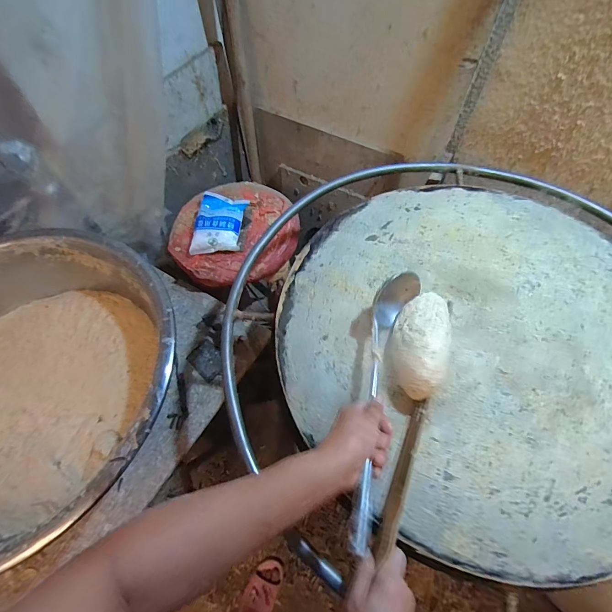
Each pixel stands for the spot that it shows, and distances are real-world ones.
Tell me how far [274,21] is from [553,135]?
71.6cm

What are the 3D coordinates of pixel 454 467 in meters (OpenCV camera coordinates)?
(0.195, 0.212, 0.454)

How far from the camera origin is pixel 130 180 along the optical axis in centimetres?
86.8

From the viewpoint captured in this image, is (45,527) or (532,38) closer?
(45,527)

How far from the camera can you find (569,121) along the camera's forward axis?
719mm

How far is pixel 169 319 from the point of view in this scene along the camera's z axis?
0.619 metres

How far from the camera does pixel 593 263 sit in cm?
60.6

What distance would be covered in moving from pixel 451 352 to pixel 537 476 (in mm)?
185

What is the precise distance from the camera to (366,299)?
58.1 cm

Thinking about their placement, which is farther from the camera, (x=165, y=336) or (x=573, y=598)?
(x=573, y=598)

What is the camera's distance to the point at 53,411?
0.676 m

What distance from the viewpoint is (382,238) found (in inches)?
25.49

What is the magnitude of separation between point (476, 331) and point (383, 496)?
284 millimetres

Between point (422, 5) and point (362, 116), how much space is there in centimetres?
28.8

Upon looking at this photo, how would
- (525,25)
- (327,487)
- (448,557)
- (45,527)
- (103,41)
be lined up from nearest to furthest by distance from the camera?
(327,487) < (448,557) < (45,527) < (525,25) < (103,41)

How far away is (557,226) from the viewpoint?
65.1 cm

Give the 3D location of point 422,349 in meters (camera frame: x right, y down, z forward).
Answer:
(0.159, 0.059, 0.473)

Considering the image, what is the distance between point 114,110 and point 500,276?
88.1 cm

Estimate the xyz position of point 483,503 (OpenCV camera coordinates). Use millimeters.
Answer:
(222, 248, 435)

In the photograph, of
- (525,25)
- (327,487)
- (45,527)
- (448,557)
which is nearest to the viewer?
(327,487)

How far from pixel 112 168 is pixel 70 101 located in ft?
0.526

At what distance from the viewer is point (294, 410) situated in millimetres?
498
